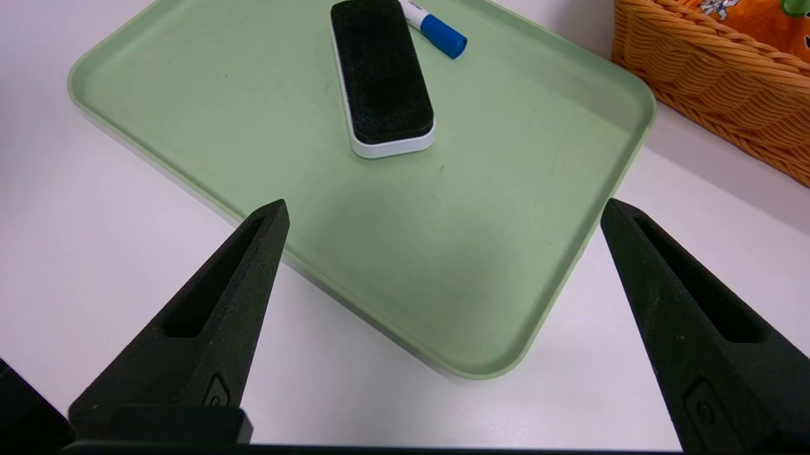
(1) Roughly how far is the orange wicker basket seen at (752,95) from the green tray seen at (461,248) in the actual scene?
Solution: Estimated: 211 millimetres.
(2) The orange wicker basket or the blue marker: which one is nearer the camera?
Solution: Going with the orange wicker basket.
